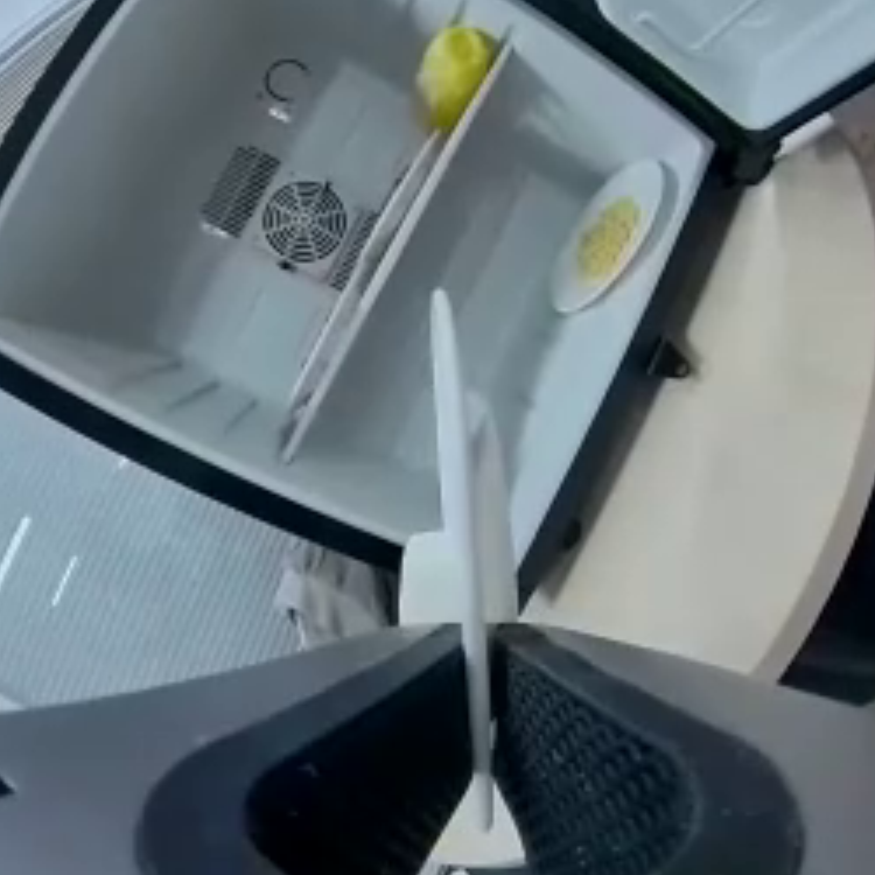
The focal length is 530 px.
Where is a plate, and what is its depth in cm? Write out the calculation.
Position in the image: (614, 218)
Endpoints: (567, 312), (650, 162)
Size in pixels = √((650 − 567)² + (312 − 162)²) = 171 px
True size ≈ 14.9 cm
Depth = focal length × true size / size in pixels = 530 × 14.9 / 171 = 46.2 cm
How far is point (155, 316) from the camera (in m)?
0.465
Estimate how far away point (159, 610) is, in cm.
103.5
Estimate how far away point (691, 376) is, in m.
0.369
